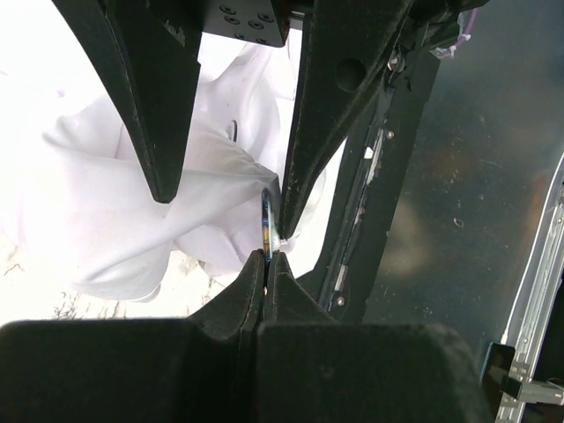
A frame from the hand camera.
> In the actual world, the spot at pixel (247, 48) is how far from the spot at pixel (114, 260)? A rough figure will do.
The real-world distance between the spot at pixel (247, 48) and the spot at pixel (114, 260) is approximately 254 mm.
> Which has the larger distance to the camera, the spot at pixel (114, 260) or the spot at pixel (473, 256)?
Of the two, the spot at pixel (114, 260) and the spot at pixel (473, 256), the farther is the spot at pixel (473, 256).
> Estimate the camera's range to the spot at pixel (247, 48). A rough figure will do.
The range from the camera to the spot at pixel (247, 48) is 343 mm.
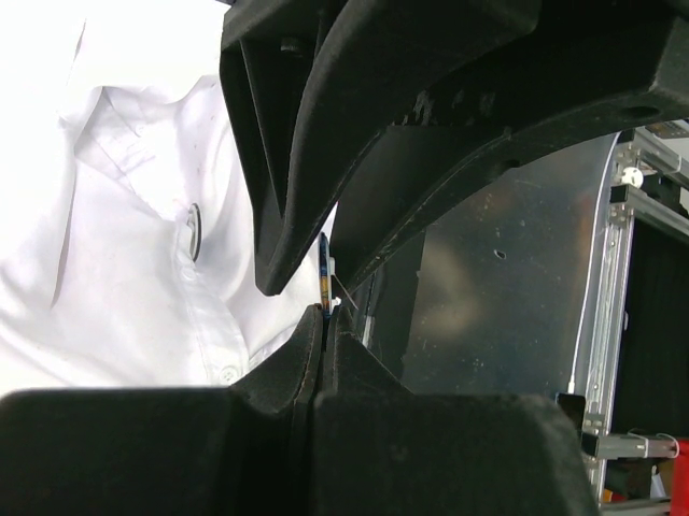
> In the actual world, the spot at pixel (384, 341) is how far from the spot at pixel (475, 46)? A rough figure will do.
The real-world distance between the spot at pixel (384, 341) and the spot at pixel (475, 46) is approximately 436 mm.
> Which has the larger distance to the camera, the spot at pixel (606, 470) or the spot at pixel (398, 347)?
Of the two, the spot at pixel (606, 470) and the spot at pixel (398, 347), the farther is the spot at pixel (606, 470).
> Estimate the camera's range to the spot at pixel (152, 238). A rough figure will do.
The range from the camera to the spot at pixel (152, 238) is 263 mm.
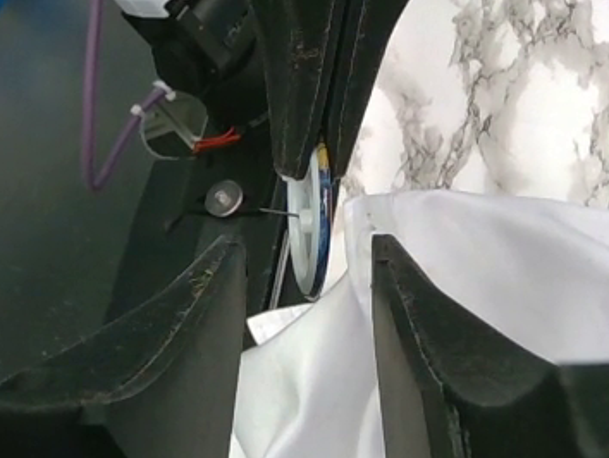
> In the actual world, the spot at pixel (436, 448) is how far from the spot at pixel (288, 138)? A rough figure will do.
The real-world distance between the spot at pixel (436, 448) and the spot at pixel (288, 138) is approximately 88 mm.
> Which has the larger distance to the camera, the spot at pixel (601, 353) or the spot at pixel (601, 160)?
Of the two, the spot at pixel (601, 353) and the spot at pixel (601, 160), the farther is the spot at pixel (601, 160).
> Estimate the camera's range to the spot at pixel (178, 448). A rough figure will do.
The range from the camera to the spot at pixel (178, 448) is 90 mm.
